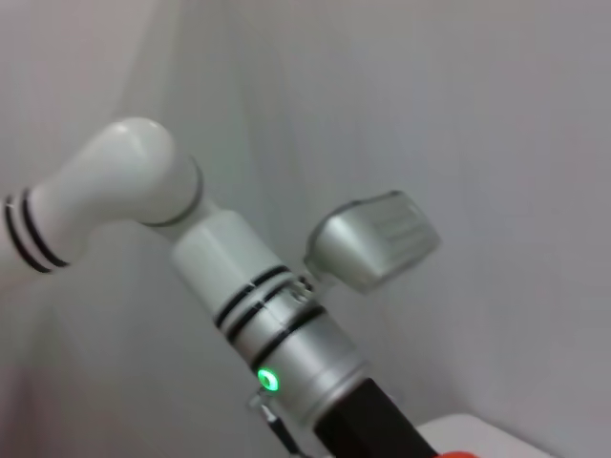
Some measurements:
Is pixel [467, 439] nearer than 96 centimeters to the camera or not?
Yes
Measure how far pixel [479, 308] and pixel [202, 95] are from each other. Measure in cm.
Just about 54.4 centimeters.
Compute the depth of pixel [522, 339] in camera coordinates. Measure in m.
The depth is 0.627 meters.
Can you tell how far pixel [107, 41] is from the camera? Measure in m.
The camera is 0.936 meters from pixel [107, 41].
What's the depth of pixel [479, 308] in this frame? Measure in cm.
About 67.5 centimeters from the camera.
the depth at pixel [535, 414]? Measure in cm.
Roughly 64.2 centimeters.
